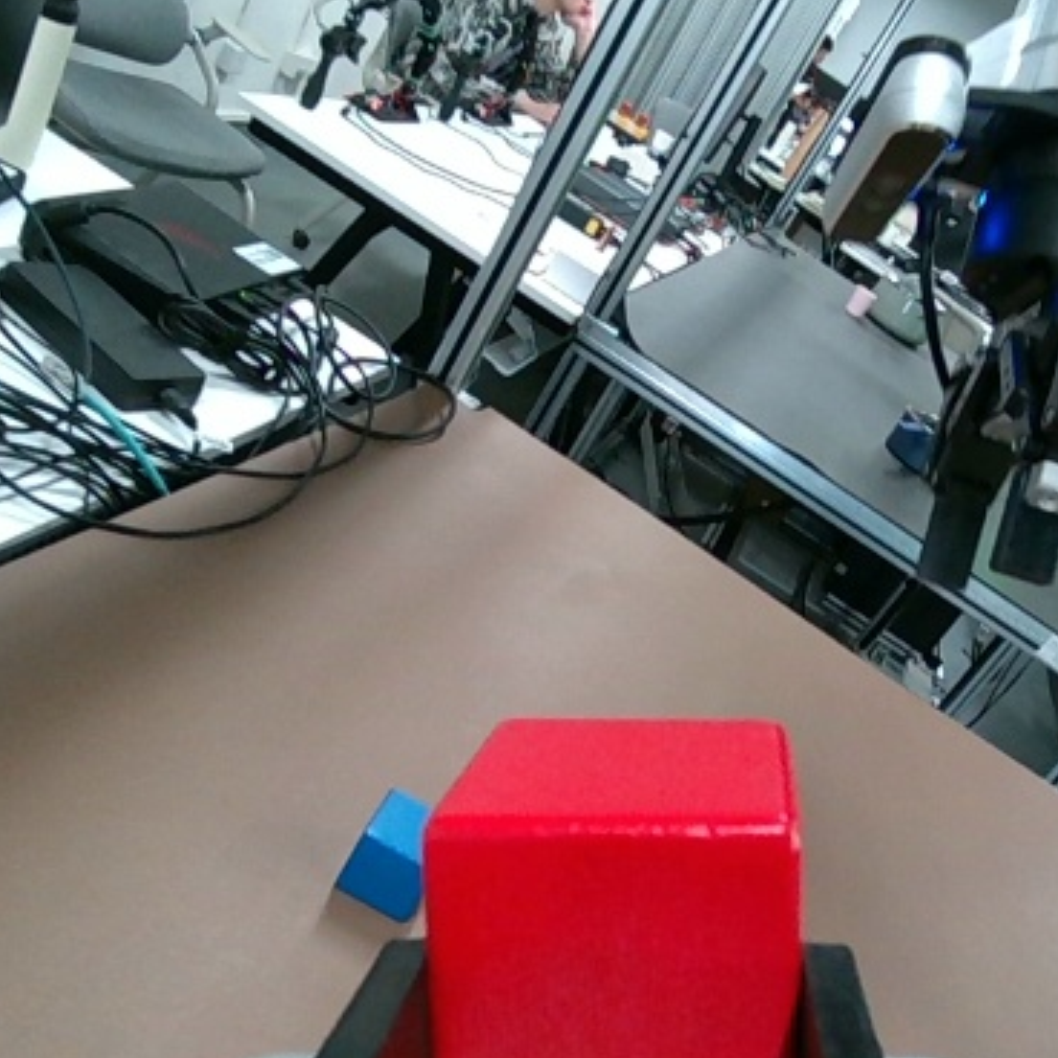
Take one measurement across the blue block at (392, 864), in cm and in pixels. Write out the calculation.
Real span ≈ 6.7 cm
Endpoints: (371, 904), (425, 805)
Span in the image = √((425 − 371)² + (904 − 805)²) = 113 px
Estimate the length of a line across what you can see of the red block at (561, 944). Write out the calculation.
Real span ≈ 4.9 cm
Endpoints: (429, 944), (800, 944)
Span in the image = 800 − 429 = 371 px
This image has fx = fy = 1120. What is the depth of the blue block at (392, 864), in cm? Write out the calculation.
Depth = focal length × real span ÷ span in the image = 1120 × 6.7 ÷ 113 = 66.4 cm
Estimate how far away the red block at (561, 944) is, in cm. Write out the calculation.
Depth = focal length × real span ÷ span in the image = 1120 × 4.9 ÷ 371 = 14.8 cm
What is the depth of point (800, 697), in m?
1.244
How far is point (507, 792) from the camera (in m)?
0.156
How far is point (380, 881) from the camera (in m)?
0.681
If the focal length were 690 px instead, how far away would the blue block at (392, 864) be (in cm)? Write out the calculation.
Depth = focal length × real span ÷ span in the image = 690 × 6.7 ÷ 113 = 40.9 cm
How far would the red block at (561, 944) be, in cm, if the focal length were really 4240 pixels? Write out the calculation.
Depth = focal length × real span ÷ span in the image = 4240 × 4.9 ÷ 371 = 56.0 cm
